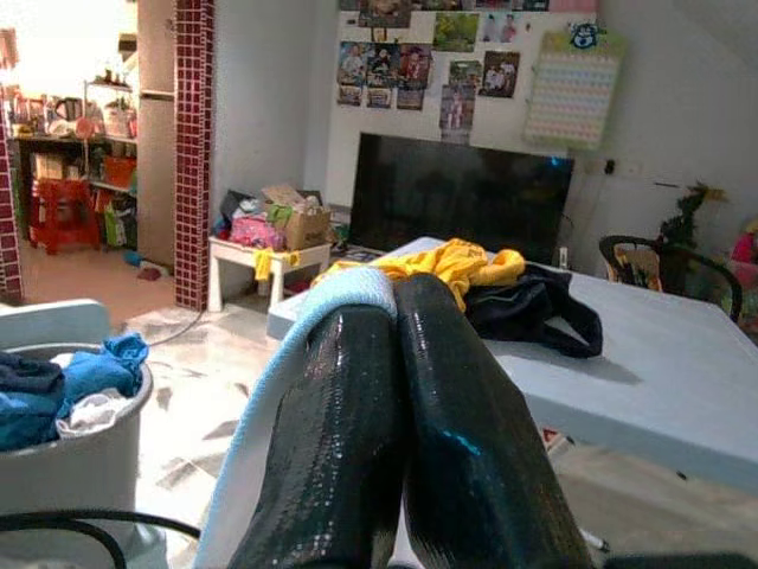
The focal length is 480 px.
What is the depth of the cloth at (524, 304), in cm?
75.0
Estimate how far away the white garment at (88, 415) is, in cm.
71.7
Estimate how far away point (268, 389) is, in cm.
8.4
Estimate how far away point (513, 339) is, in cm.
79.3
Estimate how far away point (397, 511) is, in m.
0.06
